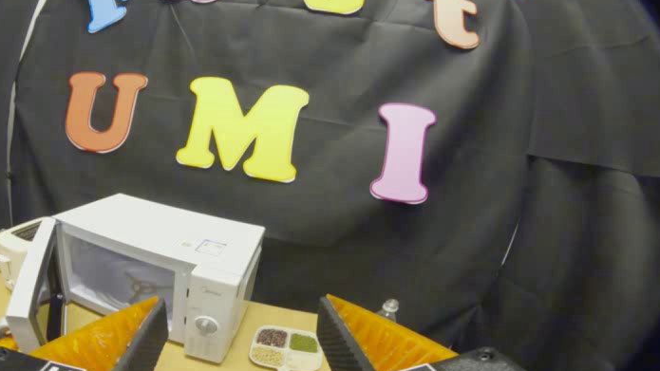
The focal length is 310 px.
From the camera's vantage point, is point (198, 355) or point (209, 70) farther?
point (209, 70)

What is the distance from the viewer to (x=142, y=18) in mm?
738

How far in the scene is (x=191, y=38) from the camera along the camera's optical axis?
780mm

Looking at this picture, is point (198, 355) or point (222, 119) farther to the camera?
point (222, 119)

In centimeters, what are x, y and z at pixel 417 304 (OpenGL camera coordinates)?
(32.2, -43.9, -93.0)

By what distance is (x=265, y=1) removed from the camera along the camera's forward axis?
2.598 feet

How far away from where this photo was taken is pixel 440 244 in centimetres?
89.9

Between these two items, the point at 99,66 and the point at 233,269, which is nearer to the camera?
the point at 233,269

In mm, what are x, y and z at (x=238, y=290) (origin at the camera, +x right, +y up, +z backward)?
(-142, -200, -458)

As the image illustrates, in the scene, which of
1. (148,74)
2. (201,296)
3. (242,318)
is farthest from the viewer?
(148,74)

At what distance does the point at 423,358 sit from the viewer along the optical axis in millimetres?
91

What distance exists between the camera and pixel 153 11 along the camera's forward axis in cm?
73.8

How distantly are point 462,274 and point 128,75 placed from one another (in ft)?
4.383

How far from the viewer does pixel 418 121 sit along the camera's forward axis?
84.8 cm

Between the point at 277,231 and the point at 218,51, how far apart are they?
65.1cm

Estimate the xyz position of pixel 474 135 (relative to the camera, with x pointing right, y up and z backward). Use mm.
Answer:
(460, 168, -854)

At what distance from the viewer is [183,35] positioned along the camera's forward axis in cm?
77.6

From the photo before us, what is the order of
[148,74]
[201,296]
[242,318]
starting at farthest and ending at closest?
[148,74]
[242,318]
[201,296]

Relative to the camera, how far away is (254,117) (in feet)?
2.782

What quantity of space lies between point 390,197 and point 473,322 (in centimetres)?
64.7

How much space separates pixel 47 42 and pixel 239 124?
95.3cm

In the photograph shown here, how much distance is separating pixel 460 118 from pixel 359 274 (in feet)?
2.018

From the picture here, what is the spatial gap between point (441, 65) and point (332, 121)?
0.408 m
